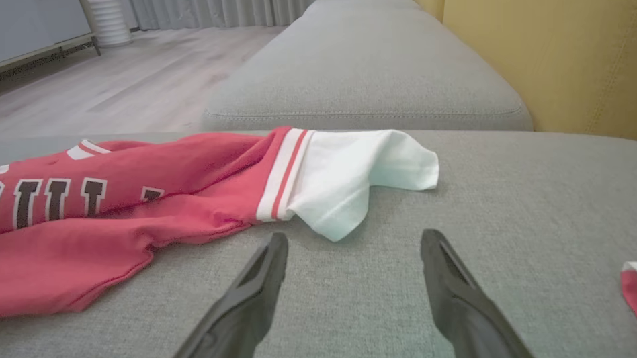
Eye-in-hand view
**Which has more distance from the camera: point 583,165 or point 252,51? Format: JSON**
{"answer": "point 252,51"}

**How far apart are point 43,46 and point 583,165 in real space, point to point (m)? Format: JSON**
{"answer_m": 2.905}

**Give me the difference in range between point 43,46 and point 304,172, the first being farther. Report lengths in m. Format: JSON**
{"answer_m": 2.041}

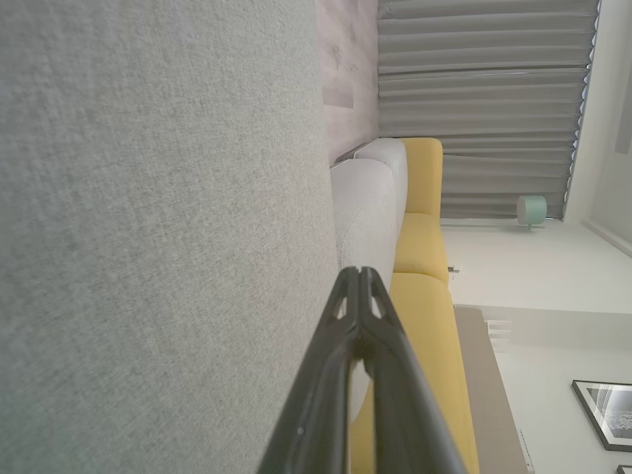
**Which has more distance from the camera: point 257,276 or point 403,136? Format: JSON**
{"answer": "point 403,136"}

**How far apart are point 403,136 and point 476,148 in real space, point to point (m)? Format: JSON**
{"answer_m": 0.794}

**Give me the difference in range between point 506,364 and point 78,395, the first being farther. Report lengths in m. Format: JSON**
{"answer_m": 1.617}

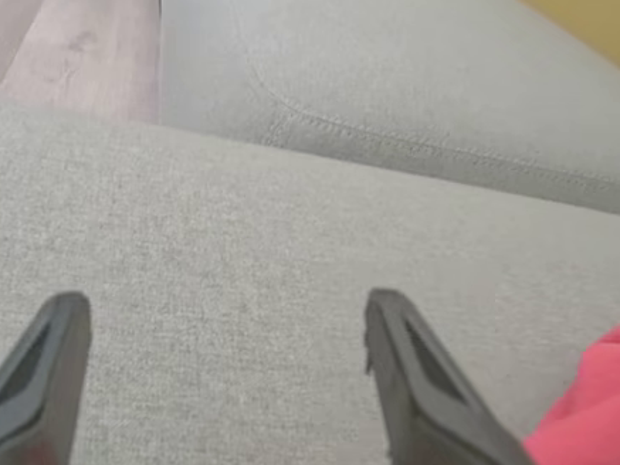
**Which has more distance from the camera: point 163,275 or point 400,9? Format: JSON**
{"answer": "point 400,9"}

**How far apart are point 163,275 and point 607,177 in real space, point to point (m)? Format: JSON**
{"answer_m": 0.488}

**Give me the difference in range between point 607,177 and point 124,457, the first being farther. Report lengths in m. Format: JSON**
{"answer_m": 0.450}

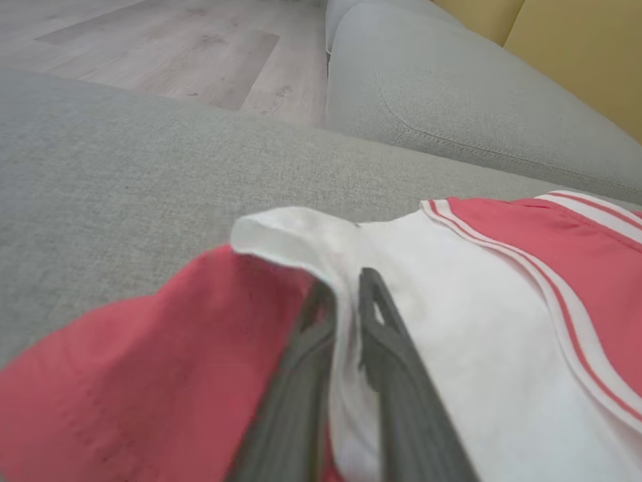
**Which has more distance from the camera: point 10,21 or point 408,230? Format: JSON**
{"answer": "point 10,21"}

**How far apart are point 598,223 and point 10,21 in real space, point to point (m)? Format: JSON**
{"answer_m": 1.827}

**Give me the difference in range between point 598,223 and point 16,274, the first being farther. Report lengths in m. Format: JSON**
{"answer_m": 0.065}

